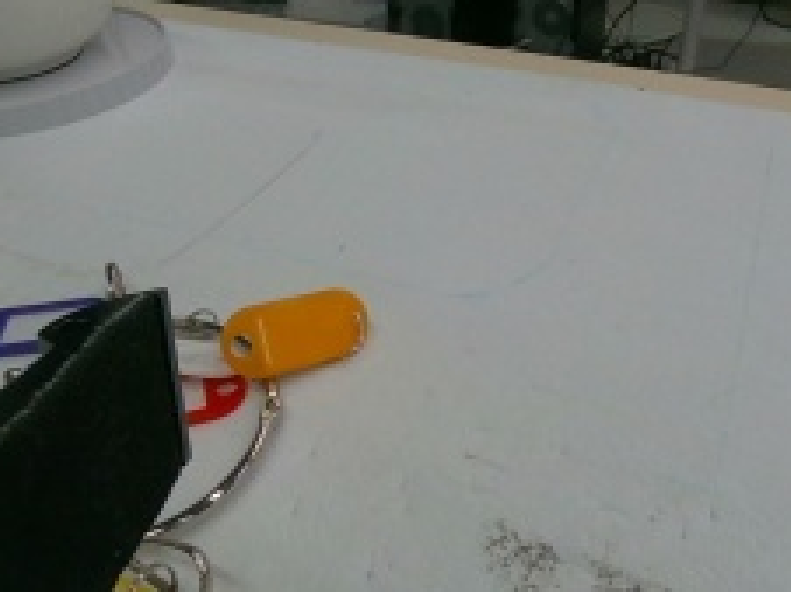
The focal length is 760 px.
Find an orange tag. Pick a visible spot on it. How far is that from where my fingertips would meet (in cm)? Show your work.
Where the fingertips would meet: pixel (522, 330), depth ≈ 11.2 cm
Orange tag: pixel (288, 334), depth ≈ 22.6 cm
Ahead = object depth - fingertip depth = 22.6 - 11.2 = 11.4 cm
Right of the fingertips ≈ -6.0 cm
Down from the fingertips ≈ 0.8 cm
Distance = √(ahead² + right² + down²) = √(11.4² + (-6.0)² + 0.8²) = 12.9 cm
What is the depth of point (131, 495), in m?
0.08
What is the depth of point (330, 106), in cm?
39.2
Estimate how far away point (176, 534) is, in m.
0.19
